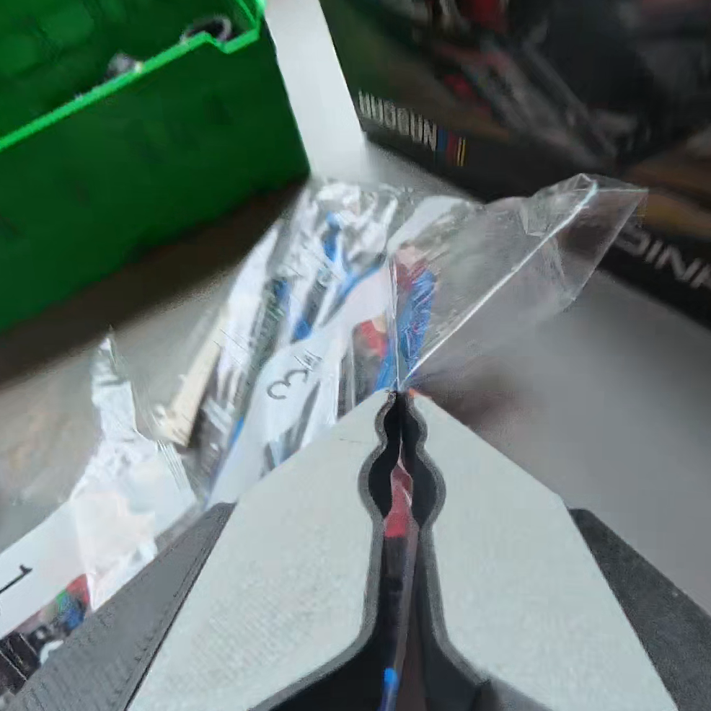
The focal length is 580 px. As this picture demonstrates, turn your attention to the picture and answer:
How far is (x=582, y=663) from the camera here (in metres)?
0.063

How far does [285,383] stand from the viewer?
0.266m

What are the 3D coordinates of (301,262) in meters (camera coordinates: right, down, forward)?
(-0.026, -0.044, 0.329)

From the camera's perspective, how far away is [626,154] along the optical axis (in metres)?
0.253

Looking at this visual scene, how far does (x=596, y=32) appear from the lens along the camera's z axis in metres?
0.232

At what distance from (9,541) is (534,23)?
0.352m

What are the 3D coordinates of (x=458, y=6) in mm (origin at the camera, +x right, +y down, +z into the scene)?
(48, -147, 284)

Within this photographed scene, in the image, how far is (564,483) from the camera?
0.245 metres

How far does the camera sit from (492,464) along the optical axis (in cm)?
10.3

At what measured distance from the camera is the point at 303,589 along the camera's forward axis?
3.01 inches

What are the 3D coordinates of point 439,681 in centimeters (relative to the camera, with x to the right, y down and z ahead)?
(1.1, 4.2, 6.7)

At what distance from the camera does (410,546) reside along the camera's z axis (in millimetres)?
215

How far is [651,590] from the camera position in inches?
2.86
